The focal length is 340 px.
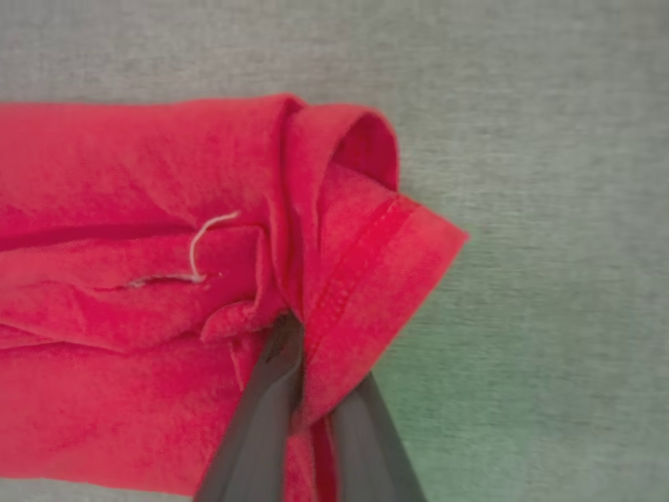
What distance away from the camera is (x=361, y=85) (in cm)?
10.3

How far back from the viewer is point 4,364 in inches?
4.15

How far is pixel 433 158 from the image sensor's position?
0.342 ft

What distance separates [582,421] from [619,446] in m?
0.01

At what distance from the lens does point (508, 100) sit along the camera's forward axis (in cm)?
10.4

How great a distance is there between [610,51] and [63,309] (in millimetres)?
181

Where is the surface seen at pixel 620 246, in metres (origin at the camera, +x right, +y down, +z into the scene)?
(0.084, -0.001, 0.105)

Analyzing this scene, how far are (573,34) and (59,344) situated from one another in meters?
0.19

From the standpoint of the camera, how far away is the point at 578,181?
10.4 centimetres

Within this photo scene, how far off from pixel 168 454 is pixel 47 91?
12.5 centimetres

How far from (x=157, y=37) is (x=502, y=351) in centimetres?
14.5

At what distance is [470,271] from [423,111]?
0.162ft

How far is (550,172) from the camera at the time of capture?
0.342 feet

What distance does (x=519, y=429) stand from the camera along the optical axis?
0.353ft

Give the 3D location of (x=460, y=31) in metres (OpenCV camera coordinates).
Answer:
(0.037, -0.065, 0.103)

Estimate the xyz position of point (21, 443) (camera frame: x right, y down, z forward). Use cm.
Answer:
(-11.0, 6.8, 10.7)

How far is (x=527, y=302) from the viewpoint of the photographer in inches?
4.15

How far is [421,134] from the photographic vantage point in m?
0.10
